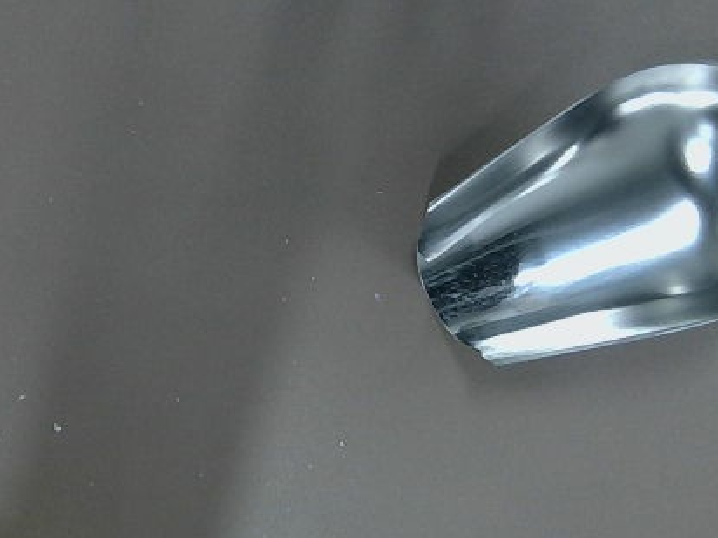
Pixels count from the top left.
Does this frame include the shiny metal scoop?
yes
